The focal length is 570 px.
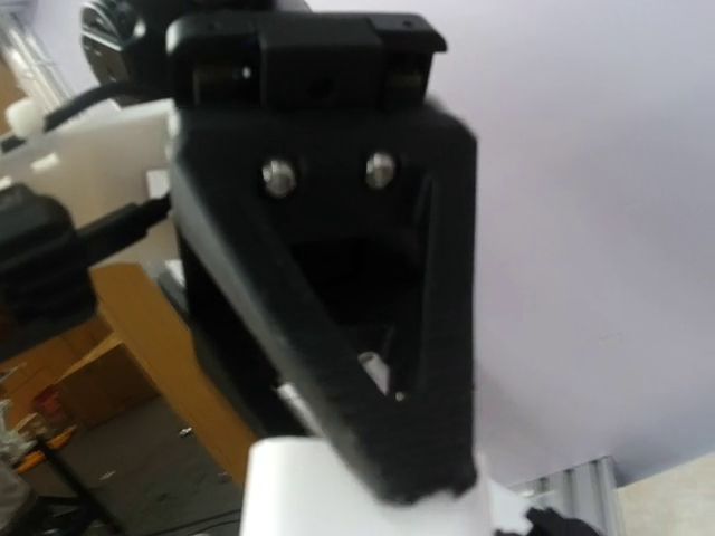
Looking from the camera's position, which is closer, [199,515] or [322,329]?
[322,329]

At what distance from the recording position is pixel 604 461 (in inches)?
21.61

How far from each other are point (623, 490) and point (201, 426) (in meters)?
1.257

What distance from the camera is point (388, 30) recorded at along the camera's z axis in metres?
0.122

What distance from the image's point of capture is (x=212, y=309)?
0.144 metres

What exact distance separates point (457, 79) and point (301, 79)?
372 millimetres

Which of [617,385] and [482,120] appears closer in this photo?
[482,120]

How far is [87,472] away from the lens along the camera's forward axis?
11.728 feet

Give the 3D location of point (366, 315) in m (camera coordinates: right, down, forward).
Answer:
(0.004, 0.012, 0.144)

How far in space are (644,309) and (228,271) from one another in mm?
484

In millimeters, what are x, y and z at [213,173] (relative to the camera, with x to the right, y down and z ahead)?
(-26, -18, 104)

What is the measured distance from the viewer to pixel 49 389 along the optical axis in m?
3.838

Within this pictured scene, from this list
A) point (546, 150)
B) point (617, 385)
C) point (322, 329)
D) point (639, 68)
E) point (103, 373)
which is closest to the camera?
point (322, 329)

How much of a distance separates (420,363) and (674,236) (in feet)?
1.477

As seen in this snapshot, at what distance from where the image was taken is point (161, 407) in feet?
12.929

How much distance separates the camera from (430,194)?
0.116 m

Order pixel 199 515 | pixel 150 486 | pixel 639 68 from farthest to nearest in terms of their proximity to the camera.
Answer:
1. pixel 150 486
2. pixel 199 515
3. pixel 639 68

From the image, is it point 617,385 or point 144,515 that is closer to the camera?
point 617,385

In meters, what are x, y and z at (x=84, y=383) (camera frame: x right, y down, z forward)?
(-1.931, 0.831, 3.844)

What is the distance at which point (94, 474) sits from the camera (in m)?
3.510

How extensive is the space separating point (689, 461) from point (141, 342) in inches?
52.11

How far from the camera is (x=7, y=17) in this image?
0.536m

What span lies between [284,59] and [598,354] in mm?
490
